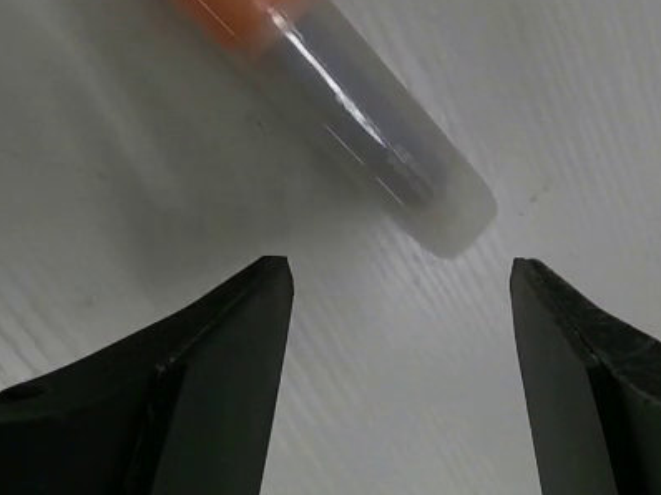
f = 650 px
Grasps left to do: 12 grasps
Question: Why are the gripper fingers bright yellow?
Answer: They aren't; they're dark, nearly black.

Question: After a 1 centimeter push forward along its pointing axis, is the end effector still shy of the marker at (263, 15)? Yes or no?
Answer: yes

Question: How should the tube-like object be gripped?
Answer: Gently, across its narrow width.

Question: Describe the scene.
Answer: A shiny, rounded object lies diagonally on a pale surface with faint streaks. Two dark gripper fingers reach in from the lower corners. The lighting is dim, with a soft shadow to the left.

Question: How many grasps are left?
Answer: 12 grasps

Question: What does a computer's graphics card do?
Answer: It processes and renders images for display on a screen.

